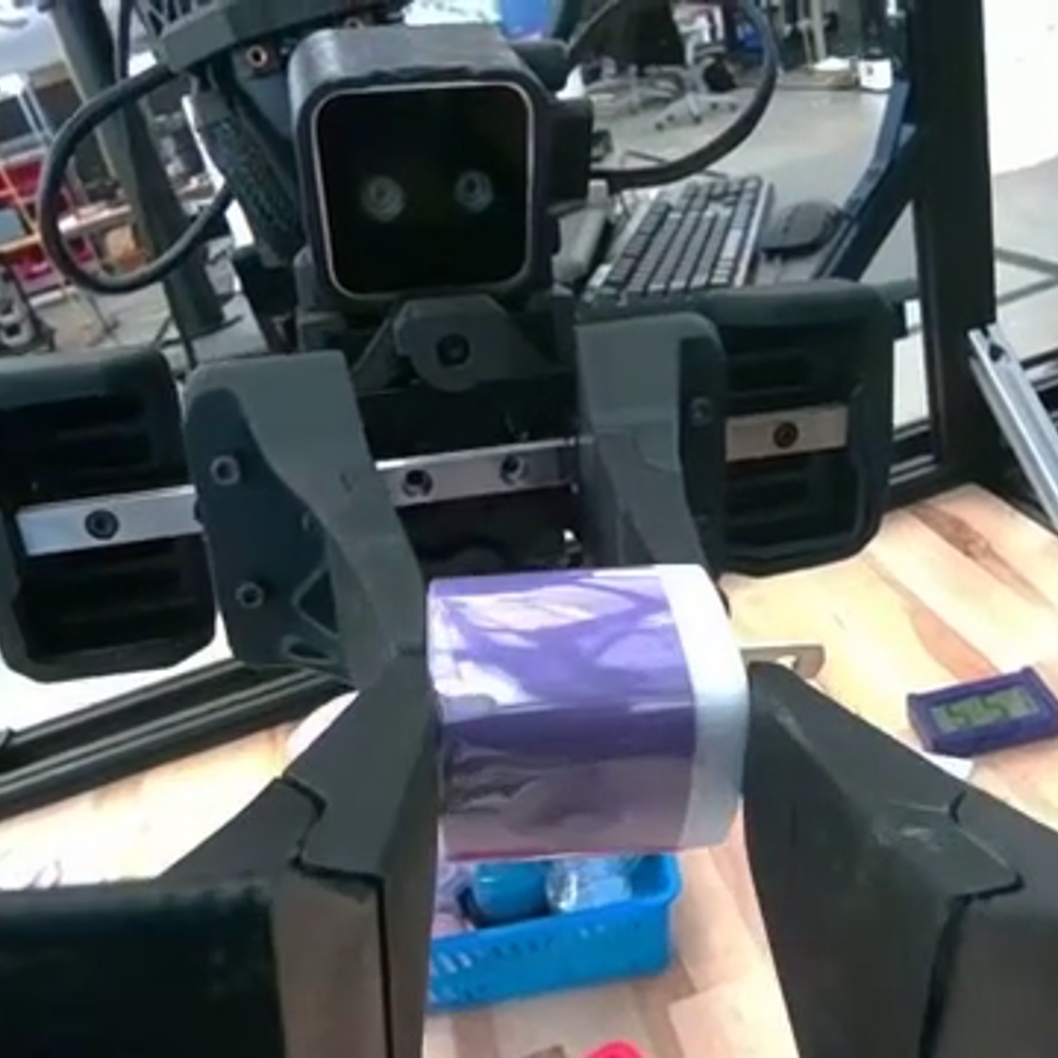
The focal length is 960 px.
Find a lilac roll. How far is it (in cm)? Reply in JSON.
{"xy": [589, 677], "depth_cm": 9.7}
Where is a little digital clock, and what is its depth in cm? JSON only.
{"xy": [994, 715], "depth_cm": 43.8}
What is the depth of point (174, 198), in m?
0.920
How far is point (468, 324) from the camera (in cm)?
18.9
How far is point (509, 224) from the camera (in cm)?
18.9
